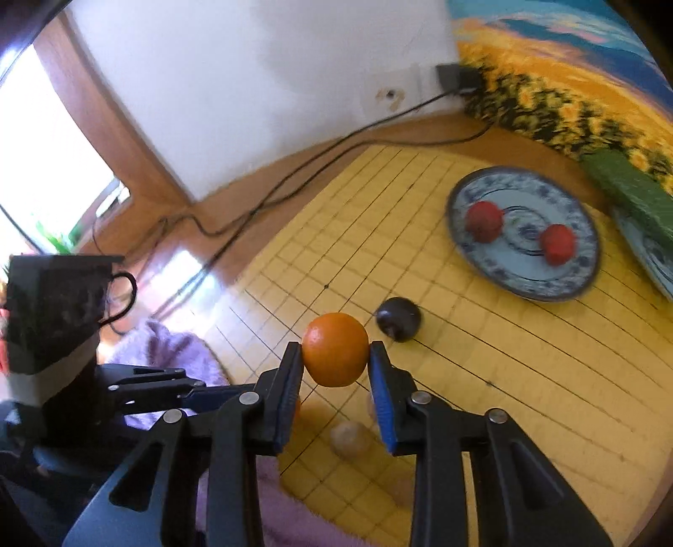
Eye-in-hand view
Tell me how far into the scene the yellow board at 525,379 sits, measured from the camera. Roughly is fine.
12 centimeters

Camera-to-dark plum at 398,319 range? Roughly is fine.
15 centimeters

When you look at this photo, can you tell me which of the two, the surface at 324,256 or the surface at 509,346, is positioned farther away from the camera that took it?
The surface at 324,256

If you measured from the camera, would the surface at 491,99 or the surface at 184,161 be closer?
The surface at 491,99

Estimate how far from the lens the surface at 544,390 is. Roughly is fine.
11 centimeters

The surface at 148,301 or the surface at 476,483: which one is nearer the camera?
The surface at 476,483

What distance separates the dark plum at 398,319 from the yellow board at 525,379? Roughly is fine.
10 centimeters

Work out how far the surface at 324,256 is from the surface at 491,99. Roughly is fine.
33 centimeters

